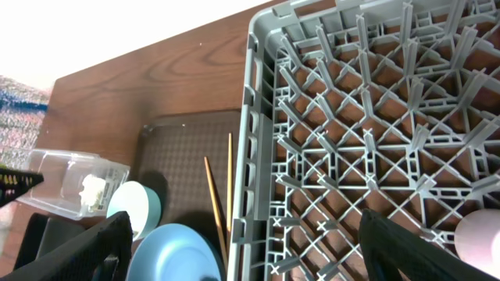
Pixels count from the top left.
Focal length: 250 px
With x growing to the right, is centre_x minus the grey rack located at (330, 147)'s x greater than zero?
no
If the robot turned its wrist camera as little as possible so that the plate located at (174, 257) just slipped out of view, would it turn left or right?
right
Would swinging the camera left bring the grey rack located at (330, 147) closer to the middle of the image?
no
